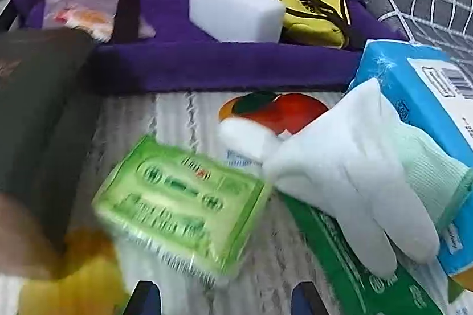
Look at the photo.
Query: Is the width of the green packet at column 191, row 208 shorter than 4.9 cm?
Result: no
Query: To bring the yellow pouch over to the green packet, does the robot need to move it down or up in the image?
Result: down
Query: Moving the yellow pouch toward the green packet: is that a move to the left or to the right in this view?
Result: left
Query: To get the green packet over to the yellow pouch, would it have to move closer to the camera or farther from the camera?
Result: farther
